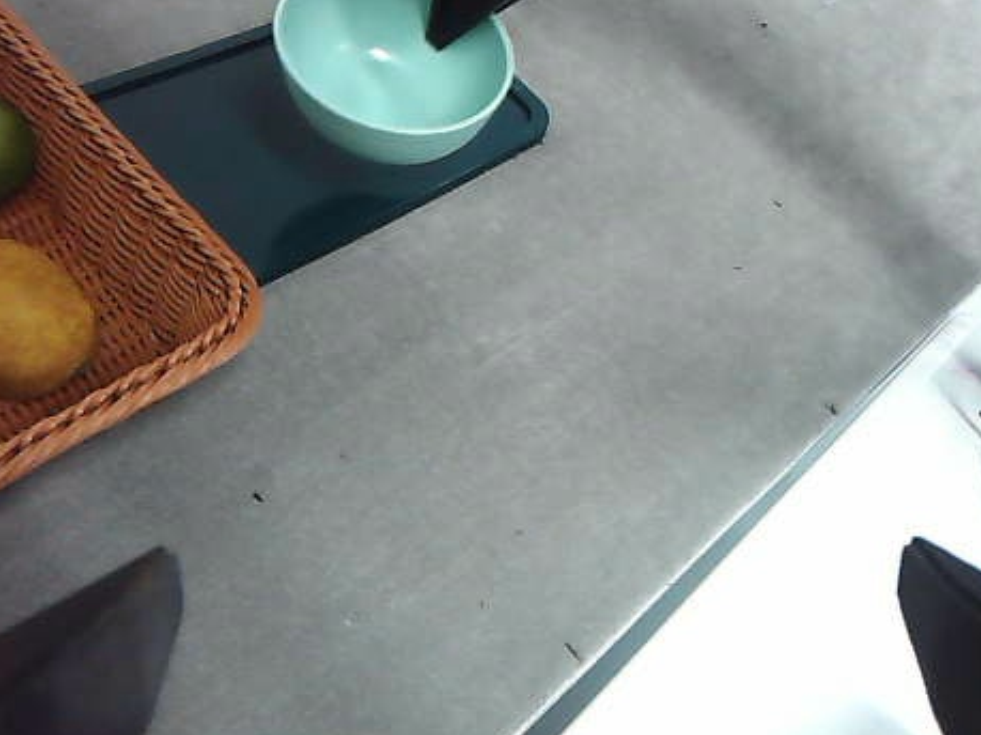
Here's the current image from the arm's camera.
Q: Where is the basket at (142, 229) left-right relative to the gripper fingers, and how far? Give it in centimetres. No need to be exact.
A: Left 19 cm
Q: how far is the basket at (142, 229) in front of gripper along the direction its pointing
Give it in centimetres. No need to be exact.
A: 33 cm
